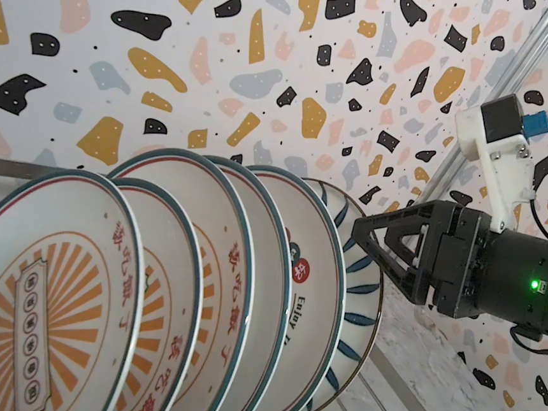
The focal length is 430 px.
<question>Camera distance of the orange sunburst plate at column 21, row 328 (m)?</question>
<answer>About 0.298 metres.</answer>
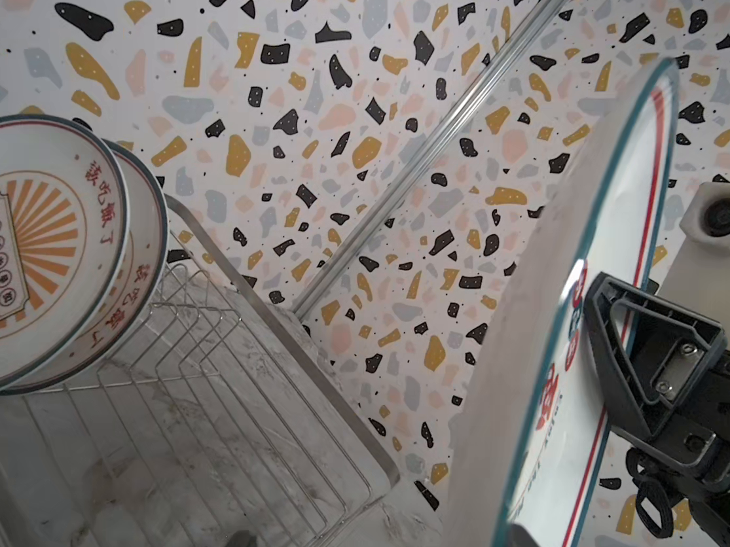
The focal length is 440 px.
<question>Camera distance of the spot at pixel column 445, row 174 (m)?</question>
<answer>About 0.928 metres.</answer>
